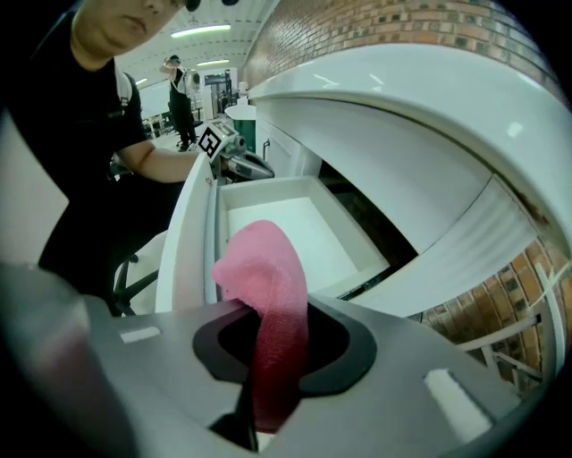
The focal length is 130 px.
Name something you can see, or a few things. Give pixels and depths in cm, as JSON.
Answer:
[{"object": "cloth", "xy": [265, 294], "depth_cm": 7.4}, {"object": "drawer", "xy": [287, 224], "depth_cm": 29.1}]

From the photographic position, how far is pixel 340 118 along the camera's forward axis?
0.491 ft

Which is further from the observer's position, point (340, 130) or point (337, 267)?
point (337, 267)

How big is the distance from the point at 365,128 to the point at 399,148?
5.1 centimetres

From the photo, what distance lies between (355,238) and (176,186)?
47.7 centimetres

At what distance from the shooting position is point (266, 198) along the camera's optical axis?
0.310 m

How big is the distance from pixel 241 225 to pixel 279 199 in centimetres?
11.2

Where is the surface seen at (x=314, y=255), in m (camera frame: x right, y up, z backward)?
(0.050, -0.057, -0.253)

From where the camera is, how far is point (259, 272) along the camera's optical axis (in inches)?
3.25

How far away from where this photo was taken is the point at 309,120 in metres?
0.216

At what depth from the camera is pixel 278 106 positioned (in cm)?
33.4

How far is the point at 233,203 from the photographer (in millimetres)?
287

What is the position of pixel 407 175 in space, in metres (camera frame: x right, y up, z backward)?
(0.109, 0.046, -0.095)

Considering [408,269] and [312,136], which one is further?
[312,136]

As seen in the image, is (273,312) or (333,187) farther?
(333,187)

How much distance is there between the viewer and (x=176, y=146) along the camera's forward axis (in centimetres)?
203.7

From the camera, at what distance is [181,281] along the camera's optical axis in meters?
0.093

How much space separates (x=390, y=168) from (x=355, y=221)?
13.8 cm
